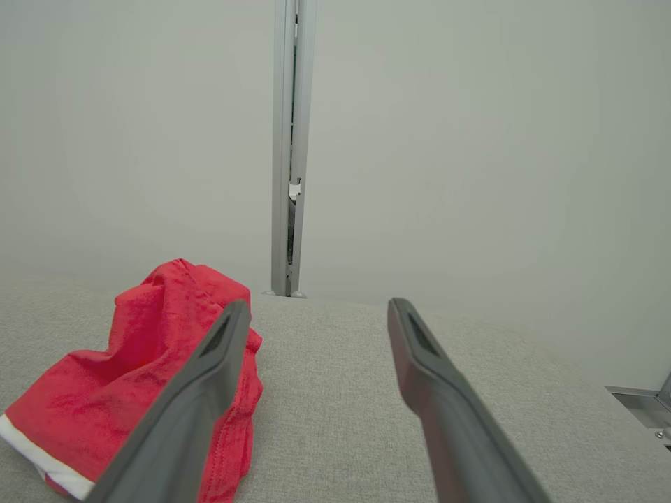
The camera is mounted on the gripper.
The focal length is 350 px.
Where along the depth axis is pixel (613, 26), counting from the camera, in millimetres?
Approx. 651 millimetres
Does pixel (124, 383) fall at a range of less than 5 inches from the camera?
Nope
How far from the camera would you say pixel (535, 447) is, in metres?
Approx. 0.282 metres
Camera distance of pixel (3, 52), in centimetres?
Approx. 65.8 centimetres
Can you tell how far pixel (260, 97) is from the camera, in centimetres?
Approx. 69.4 centimetres
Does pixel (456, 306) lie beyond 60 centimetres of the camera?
Yep
